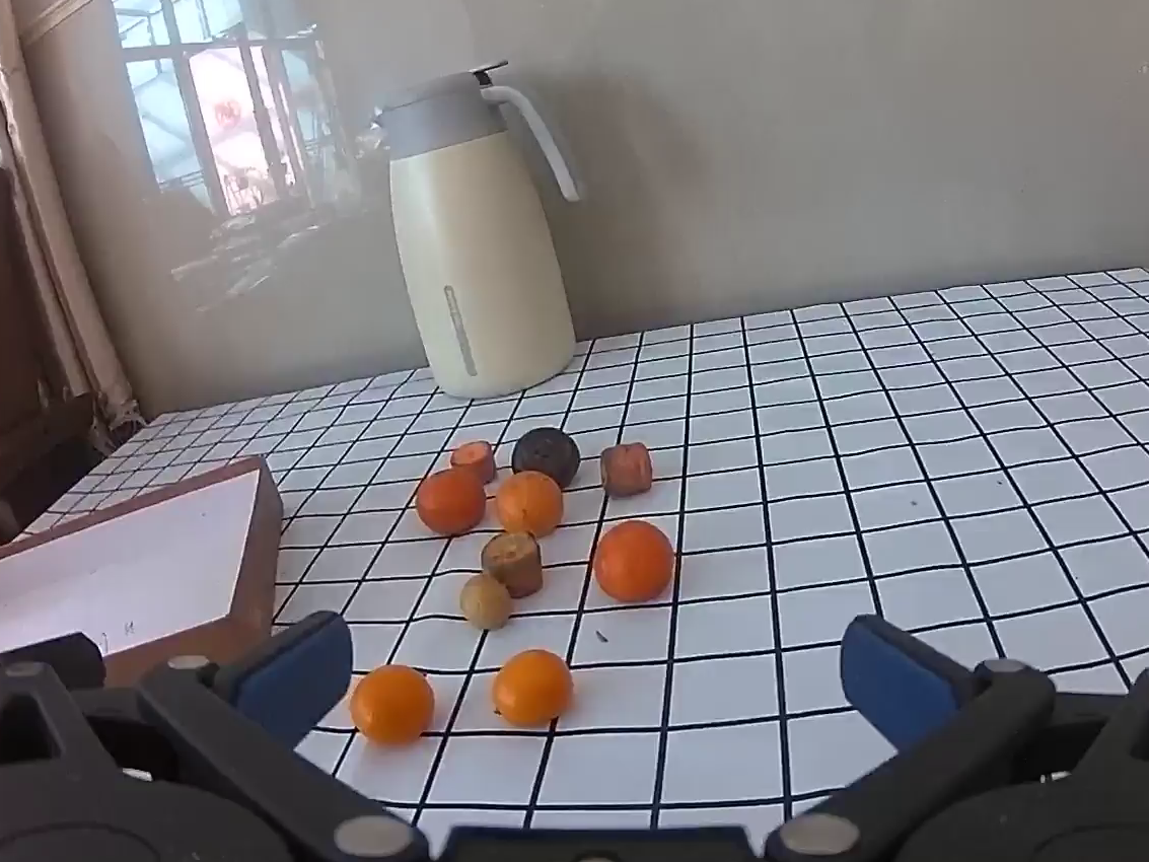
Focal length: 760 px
The cream thermos jug at (468,217) stays put; to reach it, must the large orange at (631,556) move farther from the camera or closer to it? -> Farther
Can you confirm whether the large orange at (631,556) is narrower than 20 millimetres? Reply YES or NO. -> NO
can you tell me if the cream thermos jug at (468,217) is down or up from the dark round fruit at (547,450) in the picture? -> Up
in the photo, does the cream thermos jug at (468,217) have to go down or up to get to the large orange at (631,556)? -> Down
